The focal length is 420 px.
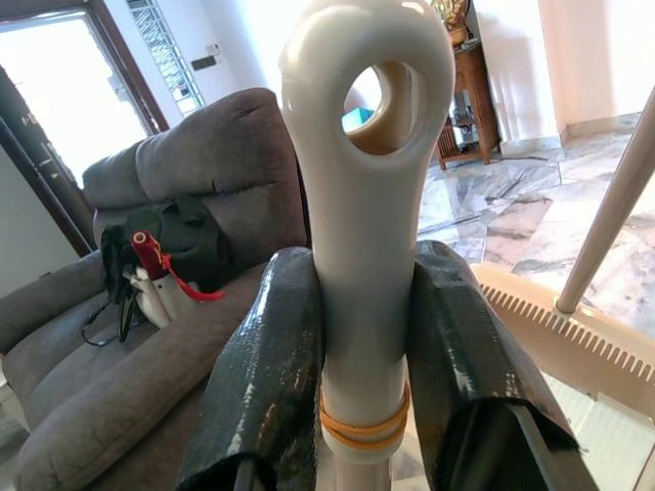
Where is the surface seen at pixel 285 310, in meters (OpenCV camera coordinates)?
(-0.008, 0.011, 0.070)

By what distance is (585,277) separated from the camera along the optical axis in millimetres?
343

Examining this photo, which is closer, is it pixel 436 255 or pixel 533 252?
pixel 436 255

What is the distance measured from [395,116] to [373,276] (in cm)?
2.9

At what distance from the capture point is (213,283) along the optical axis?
867 mm

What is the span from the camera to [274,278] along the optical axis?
0.262 feet

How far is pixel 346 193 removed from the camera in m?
0.069

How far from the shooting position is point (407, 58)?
6.4cm

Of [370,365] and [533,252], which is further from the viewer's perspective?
[533,252]

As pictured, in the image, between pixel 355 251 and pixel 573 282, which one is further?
pixel 573 282

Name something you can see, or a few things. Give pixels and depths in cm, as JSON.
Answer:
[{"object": "cream brush handle", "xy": [367, 204], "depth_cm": 7.0}]

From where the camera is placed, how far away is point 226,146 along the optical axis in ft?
2.840

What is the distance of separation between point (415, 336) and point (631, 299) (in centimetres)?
122.2

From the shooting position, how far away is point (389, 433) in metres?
0.101

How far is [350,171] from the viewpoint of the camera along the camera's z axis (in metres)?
0.067

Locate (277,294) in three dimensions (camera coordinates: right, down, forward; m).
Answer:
(-0.009, 0.009, 0.075)

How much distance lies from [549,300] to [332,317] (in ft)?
1.281
